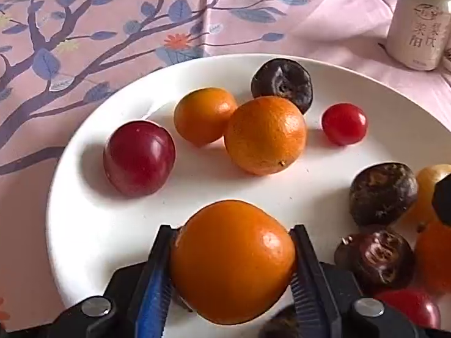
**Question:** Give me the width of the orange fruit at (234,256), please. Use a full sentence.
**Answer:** The estimated width of the orange fruit at (234,256) is 1.3 inches.

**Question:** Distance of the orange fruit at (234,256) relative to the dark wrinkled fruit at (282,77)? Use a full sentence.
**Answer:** The dark wrinkled fruit at (282,77) and the orange fruit at (234,256) are 7.1 inches apart.

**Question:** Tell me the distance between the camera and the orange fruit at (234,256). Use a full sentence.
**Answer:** From the lens, the orange fruit at (234,256) is about 3.8 inches away.

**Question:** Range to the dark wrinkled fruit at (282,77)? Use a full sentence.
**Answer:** The z-distance from the camera to the dark wrinkled fruit at (282,77) is 10.0 inches.

